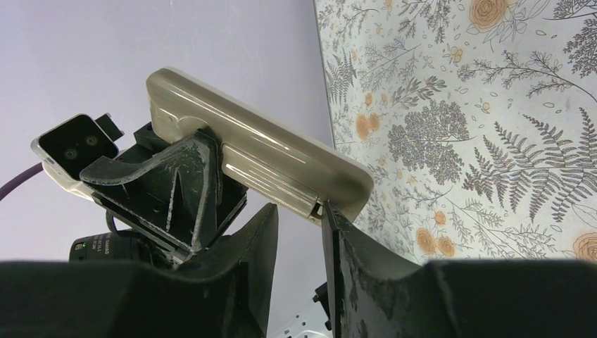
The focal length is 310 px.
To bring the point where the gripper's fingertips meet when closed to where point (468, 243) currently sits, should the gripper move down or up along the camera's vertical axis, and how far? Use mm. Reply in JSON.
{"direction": "down", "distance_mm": 68}

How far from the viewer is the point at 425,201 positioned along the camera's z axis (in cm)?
42.7

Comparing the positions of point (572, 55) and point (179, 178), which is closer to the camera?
point (179, 178)

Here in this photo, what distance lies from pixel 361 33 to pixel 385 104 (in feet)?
0.409

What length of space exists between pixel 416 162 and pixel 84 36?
0.643m

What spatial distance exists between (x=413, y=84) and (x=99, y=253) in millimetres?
395

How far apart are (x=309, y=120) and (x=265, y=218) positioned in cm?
64.7

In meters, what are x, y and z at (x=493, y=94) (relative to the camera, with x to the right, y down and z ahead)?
(0.190, -0.077, 0.297)

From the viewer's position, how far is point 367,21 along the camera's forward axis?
18.35 inches

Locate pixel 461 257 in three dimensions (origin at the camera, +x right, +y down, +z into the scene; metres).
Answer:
(0.203, 0.108, 0.383)

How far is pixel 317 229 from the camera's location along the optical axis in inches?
31.50

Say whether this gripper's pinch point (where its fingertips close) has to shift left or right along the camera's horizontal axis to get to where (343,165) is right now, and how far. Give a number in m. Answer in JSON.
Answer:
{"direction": "right", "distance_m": 0.021}

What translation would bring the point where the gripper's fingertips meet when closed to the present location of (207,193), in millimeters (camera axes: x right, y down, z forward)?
(-52, -7, 21)

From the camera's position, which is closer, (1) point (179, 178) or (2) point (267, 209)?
(2) point (267, 209)

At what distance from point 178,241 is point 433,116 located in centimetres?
32.8

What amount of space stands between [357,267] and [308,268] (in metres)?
0.768

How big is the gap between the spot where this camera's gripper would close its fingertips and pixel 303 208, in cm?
0.8

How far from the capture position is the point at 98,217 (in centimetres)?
62.5

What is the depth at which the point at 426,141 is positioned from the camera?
1.311ft

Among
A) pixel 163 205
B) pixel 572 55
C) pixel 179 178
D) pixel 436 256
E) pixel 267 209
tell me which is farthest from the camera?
pixel 436 256

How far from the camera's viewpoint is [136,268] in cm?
3.4

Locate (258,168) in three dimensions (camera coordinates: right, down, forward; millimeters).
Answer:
(-22, -2, 158)

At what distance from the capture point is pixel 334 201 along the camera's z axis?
0.493 feet

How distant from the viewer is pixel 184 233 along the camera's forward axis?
0.192 metres

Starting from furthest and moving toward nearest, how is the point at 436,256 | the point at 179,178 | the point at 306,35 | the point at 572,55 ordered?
the point at 306,35 → the point at 436,256 → the point at 572,55 → the point at 179,178

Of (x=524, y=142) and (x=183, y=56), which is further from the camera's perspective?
(x=183, y=56)

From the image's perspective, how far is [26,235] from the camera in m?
0.587
